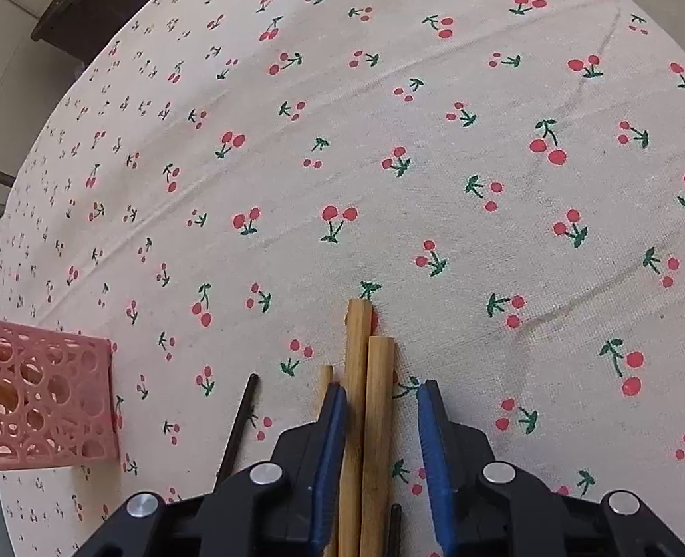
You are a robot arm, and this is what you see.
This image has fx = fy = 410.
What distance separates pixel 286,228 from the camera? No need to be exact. 0.16 meters.
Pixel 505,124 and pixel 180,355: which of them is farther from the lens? Pixel 180,355.
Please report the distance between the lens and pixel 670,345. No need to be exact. 0.09 meters.
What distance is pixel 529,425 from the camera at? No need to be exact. 0.11 meters.
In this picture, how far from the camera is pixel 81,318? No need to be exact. 0.22 meters.
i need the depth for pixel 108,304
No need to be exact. 0.21 meters.
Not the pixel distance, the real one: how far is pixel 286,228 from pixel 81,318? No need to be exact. 0.16 meters.
